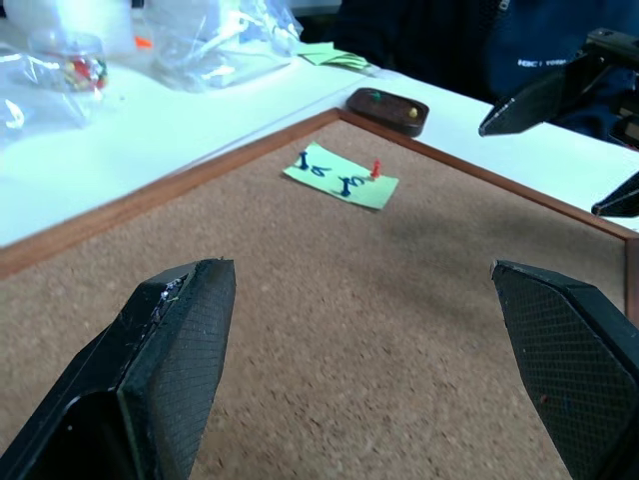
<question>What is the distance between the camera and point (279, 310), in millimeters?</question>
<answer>Maybe 194 millimeters.</answer>
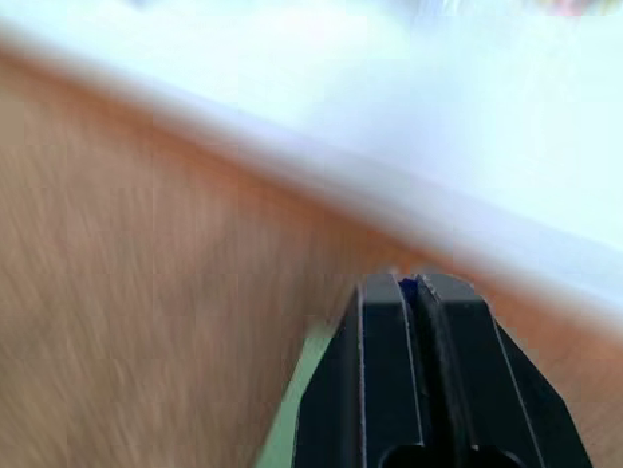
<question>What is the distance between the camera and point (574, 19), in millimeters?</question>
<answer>Maybe 264 millimeters.</answer>
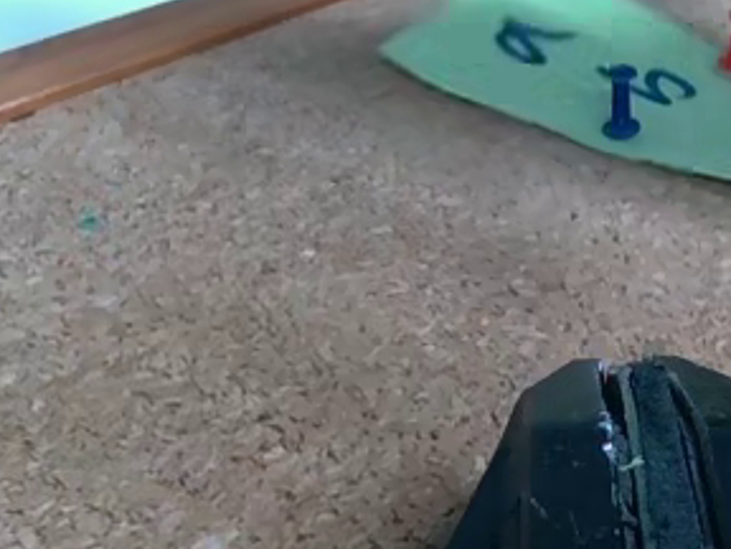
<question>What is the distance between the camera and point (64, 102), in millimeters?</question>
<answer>Maybe 189 millimeters.</answer>
